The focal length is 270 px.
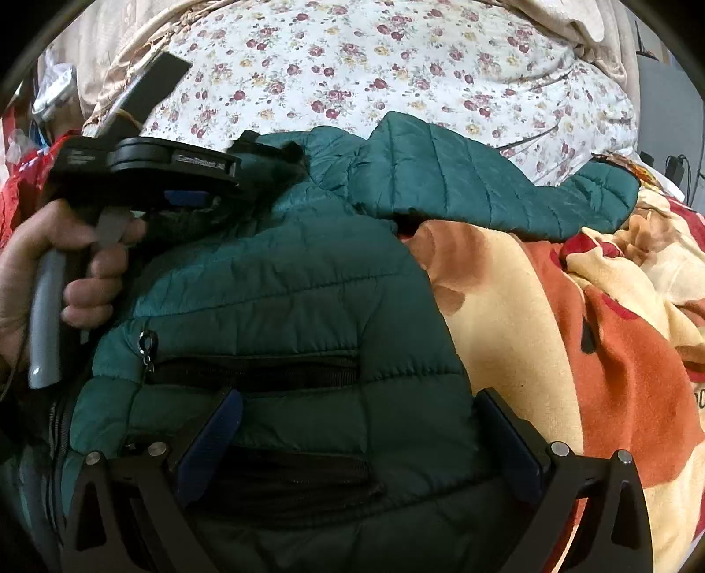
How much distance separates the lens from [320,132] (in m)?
0.302

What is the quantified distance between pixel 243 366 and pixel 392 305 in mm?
69

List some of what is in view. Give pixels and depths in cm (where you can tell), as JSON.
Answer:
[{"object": "white sheet", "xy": [397, 66]}, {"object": "teal quilted puffer jacket", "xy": [282, 282], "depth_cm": 13.7}, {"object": "sleeve", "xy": [485, 181], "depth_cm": 22.1}, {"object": "fleecy blanket", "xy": [617, 375]}, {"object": "black zipped pocket", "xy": [251, 373], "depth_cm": 10.3}]

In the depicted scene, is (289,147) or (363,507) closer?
(363,507)

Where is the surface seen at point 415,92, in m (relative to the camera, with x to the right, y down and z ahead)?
(0.104, -0.375, 0.345)

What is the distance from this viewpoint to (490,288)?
0.147 m

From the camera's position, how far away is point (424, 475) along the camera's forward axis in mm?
71

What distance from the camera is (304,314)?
0.120m

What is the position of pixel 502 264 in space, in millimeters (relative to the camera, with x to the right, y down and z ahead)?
(93, -30, 151)

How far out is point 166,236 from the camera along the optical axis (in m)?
0.181

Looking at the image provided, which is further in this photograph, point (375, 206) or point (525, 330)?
point (375, 206)

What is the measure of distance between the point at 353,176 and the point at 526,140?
358 millimetres

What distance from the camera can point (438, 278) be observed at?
0.543 ft

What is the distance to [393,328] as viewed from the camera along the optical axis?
110 mm

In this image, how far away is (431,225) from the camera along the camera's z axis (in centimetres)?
19.3

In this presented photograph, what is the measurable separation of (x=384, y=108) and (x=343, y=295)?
399 millimetres

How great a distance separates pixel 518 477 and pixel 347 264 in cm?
12.3

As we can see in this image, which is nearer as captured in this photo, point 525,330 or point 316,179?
point 525,330
